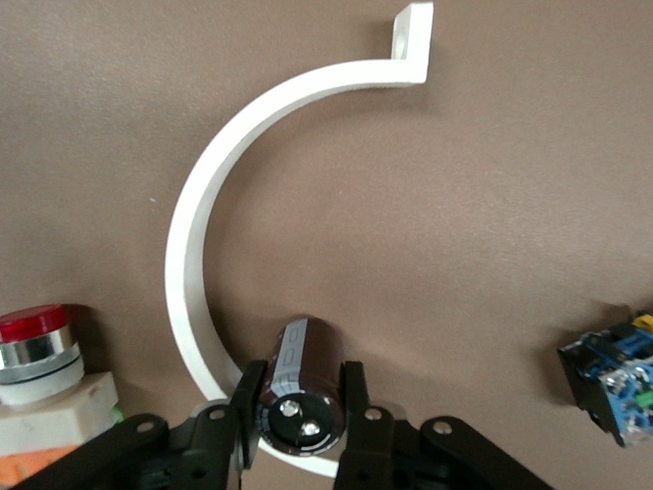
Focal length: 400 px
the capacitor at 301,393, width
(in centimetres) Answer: About 2.5 cm, judging by the image.
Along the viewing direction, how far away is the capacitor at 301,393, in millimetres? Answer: Maybe 118 mm.
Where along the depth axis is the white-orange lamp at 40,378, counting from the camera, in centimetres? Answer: That's 14.2 cm.
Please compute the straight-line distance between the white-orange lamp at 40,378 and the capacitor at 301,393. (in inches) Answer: 3.9 in
